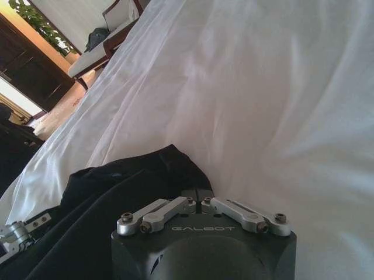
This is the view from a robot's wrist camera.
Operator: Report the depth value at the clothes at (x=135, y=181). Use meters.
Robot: 0.243 meters.
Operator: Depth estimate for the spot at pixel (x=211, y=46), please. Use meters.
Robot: 0.389 meters.
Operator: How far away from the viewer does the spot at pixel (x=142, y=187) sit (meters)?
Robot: 0.240 meters.
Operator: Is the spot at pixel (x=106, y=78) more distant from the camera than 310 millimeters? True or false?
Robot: True.
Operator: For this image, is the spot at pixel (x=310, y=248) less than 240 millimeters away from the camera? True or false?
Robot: True.
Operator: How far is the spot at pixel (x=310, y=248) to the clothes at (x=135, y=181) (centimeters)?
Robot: 16.8 centimeters.
